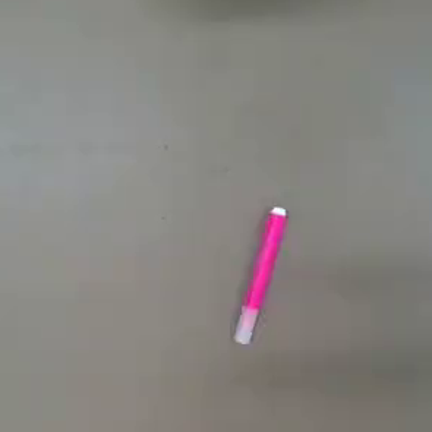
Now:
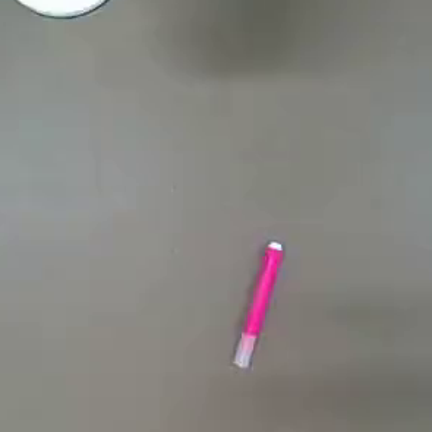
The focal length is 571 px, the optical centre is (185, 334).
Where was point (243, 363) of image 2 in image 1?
[245, 340]
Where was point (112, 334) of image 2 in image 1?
[101, 310]
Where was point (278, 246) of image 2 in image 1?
[282, 212]
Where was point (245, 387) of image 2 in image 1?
[246, 365]
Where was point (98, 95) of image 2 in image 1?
[81, 45]
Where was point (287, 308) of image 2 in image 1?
[292, 279]
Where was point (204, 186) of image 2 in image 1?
[199, 146]
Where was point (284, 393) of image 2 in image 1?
[288, 371]
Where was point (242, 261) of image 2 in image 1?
[242, 229]
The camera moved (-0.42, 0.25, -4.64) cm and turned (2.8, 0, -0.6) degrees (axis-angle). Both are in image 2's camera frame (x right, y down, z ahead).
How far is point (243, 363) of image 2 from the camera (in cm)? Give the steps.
Same point in image 1: (245, 340)
Lens distortion: small
Without the rotation = (245, 340) rotated by (-2.8, 0, 0.6) degrees = (245, 369)
Disparity in y = 369 - 363 = 6 px, too small to triangulate
Estimated depth ≈ 59.9 cm
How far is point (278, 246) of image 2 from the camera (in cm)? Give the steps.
Same point in image 1: (282, 212)
Lens distortion: small
Without the rotation = (282, 212) rotated by (-2.8, 0, 0.6) degrees = (282, 242)
Disparity in x = 282 - 278 = 4 px, too small to triangulate
Estimated depth ≈ 57.7 cm
